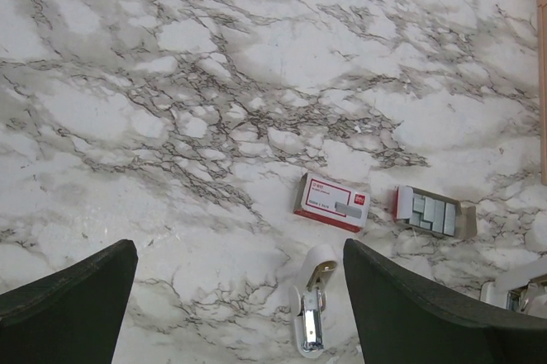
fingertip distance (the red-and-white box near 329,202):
21 cm.
